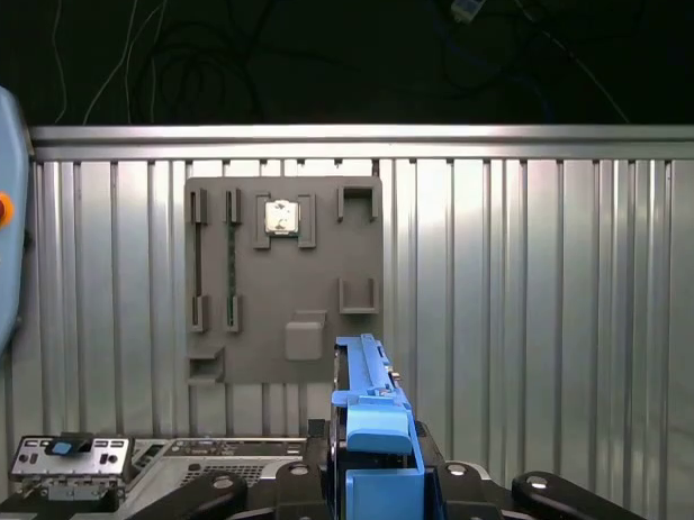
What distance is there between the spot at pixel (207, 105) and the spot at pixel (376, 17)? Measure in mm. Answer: 560 millimeters
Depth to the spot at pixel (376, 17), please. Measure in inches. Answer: 51.7 inches
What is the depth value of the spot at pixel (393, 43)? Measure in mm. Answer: 1317 millimeters
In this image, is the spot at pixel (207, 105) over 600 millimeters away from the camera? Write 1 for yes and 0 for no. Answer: 1
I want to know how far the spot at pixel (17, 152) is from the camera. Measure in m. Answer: 0.435 meters
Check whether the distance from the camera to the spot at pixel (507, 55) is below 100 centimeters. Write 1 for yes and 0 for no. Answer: 0
